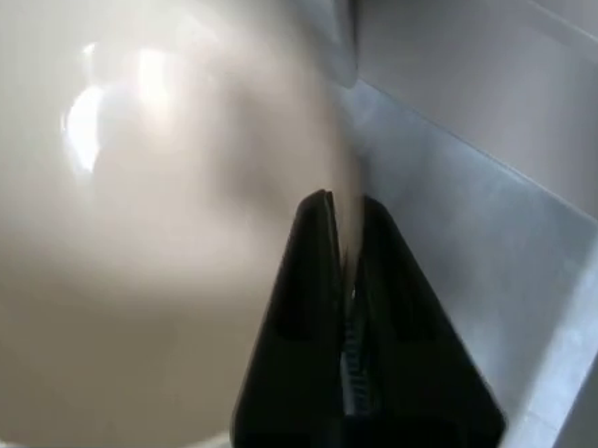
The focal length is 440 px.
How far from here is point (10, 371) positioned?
0.159m

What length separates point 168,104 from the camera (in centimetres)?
16.4

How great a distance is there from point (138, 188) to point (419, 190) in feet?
1.598

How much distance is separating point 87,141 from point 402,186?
1.609 ft

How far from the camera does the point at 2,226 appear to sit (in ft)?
0.569

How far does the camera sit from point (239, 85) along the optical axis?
14.8 cm

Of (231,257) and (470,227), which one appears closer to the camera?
(231,257)

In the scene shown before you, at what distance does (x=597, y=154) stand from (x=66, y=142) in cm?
52.3

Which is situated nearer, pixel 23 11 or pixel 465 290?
pixel 23 11

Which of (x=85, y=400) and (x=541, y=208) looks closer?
(x=85, y=400)

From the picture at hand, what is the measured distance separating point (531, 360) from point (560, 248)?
0.546 ft

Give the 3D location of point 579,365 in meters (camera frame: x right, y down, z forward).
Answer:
(0.385, 0.194, 0.593)

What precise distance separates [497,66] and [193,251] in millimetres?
454

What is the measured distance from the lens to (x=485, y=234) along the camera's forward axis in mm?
595

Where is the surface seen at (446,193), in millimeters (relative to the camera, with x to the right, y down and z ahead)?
(201, -42, 597)

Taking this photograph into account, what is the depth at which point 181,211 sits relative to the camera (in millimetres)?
174

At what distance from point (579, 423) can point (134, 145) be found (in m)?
0.562

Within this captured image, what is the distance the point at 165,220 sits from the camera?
17.7cm

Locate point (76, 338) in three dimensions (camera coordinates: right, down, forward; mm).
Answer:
(-86, 44, 172)

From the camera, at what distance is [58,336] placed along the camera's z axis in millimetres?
171

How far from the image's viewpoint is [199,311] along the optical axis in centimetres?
17.2
